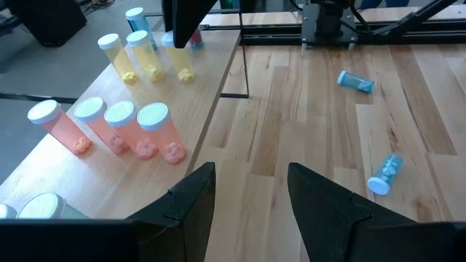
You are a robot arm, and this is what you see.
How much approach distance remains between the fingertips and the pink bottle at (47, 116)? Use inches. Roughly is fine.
~4 inches.

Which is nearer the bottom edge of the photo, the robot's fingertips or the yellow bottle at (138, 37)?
The robot's fingertips.

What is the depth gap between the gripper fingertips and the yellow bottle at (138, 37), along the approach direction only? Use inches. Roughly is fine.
~8 inches.

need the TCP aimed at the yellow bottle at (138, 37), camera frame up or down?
Up.

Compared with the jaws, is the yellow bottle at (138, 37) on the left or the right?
Left.

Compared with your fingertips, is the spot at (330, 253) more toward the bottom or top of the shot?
Bottom.

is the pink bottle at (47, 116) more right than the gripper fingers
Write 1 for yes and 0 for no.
0

